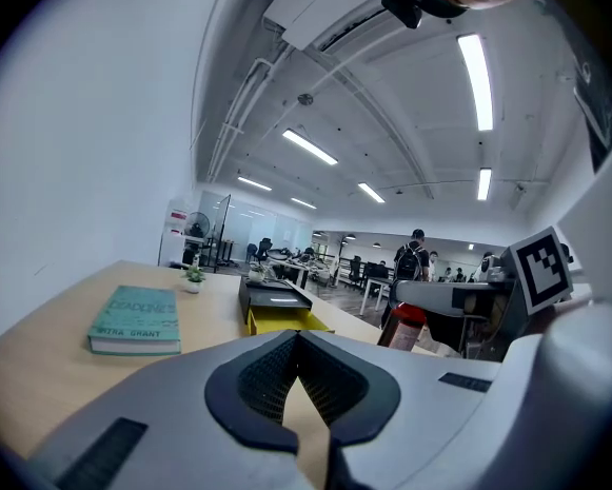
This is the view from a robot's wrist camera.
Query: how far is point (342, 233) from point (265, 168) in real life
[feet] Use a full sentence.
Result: Between point (265, 168) and point (342, 233), the distance is 11.7 feet.
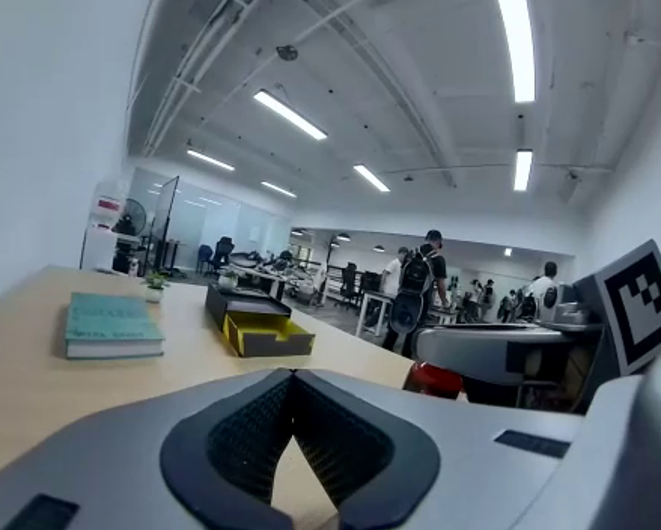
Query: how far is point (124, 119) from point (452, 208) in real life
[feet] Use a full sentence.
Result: Between point (452, 208) and point (124, 119), the distance is 20.6 feet.
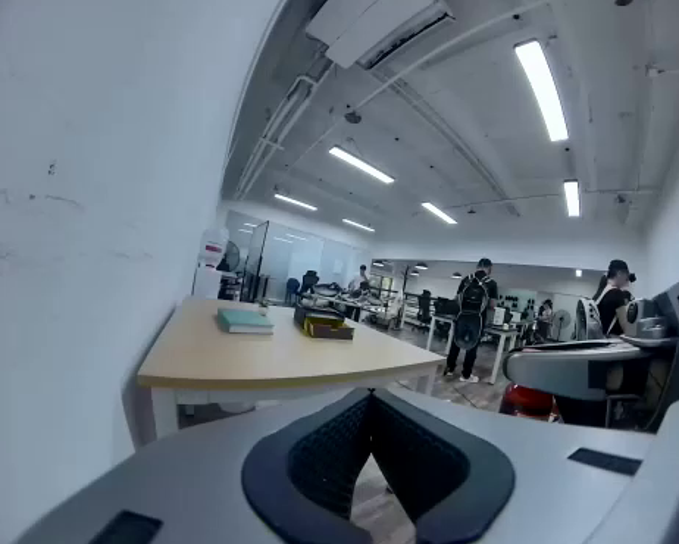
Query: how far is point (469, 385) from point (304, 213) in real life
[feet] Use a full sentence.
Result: Between point (304, 213) and point (469, 385), the distance is 17.7 feet.
